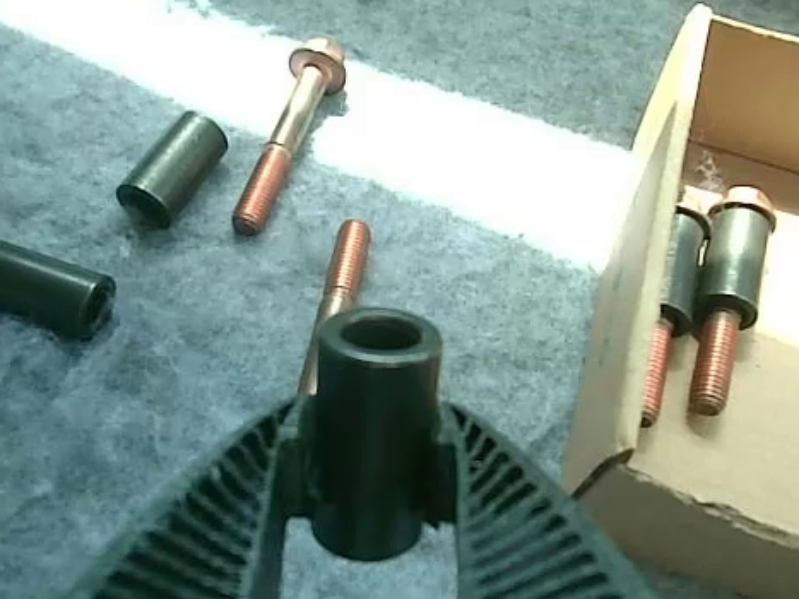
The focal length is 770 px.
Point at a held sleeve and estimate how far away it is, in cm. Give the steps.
Location: (373, 379)
Edges: (365, 562), (384, 309)
Apparent size = sqrt((384 - 365)^2 + (562 - 309)^2) = 254 px
True size ≈ 3.9 cm
Depth = focal length * true size / apparent size = 770 * 3.9 / 254 = 11.8 cm
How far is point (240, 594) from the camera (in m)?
0.084
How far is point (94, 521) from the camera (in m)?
0.177
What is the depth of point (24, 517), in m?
0.176
